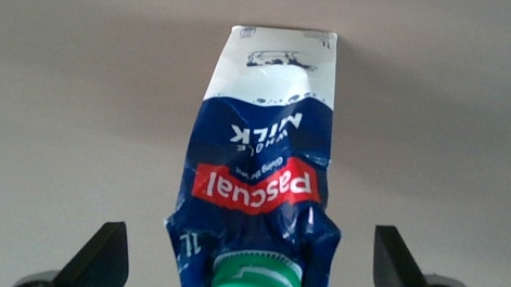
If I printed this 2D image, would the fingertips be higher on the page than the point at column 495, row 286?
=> yes
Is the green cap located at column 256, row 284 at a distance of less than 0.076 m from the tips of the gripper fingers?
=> yes
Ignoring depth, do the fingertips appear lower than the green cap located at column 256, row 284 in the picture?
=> no
